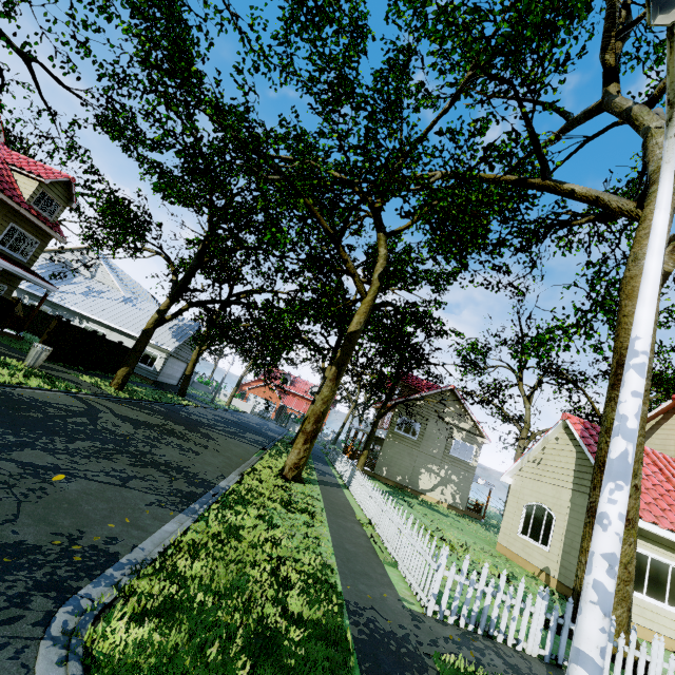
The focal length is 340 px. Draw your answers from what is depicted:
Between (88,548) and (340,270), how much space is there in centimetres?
1388

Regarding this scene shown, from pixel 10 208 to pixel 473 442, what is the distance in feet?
112

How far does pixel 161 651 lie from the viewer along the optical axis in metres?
2.99

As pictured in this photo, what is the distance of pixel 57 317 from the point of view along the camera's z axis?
16.3 meters

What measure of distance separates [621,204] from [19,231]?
27178 mm

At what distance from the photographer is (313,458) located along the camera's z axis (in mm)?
23906

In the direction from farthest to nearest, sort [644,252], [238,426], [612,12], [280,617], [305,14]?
[238,426] > [612,12] > [305,14] > [644,252] > [280,617]

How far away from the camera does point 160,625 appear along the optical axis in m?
3.21

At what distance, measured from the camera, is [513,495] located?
53.6ft

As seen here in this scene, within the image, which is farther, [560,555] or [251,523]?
[560,555]

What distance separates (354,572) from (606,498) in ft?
15.3

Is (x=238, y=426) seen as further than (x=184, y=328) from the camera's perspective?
No

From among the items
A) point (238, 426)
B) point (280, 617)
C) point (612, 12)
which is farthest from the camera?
point (238, 426)

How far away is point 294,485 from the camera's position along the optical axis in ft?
40.0

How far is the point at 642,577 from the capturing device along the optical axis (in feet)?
35.0

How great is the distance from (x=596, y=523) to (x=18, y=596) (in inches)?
235

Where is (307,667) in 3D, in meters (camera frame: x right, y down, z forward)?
(-0.31, 3.38, 3.46)

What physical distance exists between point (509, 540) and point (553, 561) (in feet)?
8.85

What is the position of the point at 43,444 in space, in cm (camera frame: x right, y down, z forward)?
(-571, 208, 657)

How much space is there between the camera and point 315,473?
17.2 meters

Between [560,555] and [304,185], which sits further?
[304,185]

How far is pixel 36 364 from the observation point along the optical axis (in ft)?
42.8

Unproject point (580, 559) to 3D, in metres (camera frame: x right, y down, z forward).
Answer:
(6.02, 5.49, 8.35)
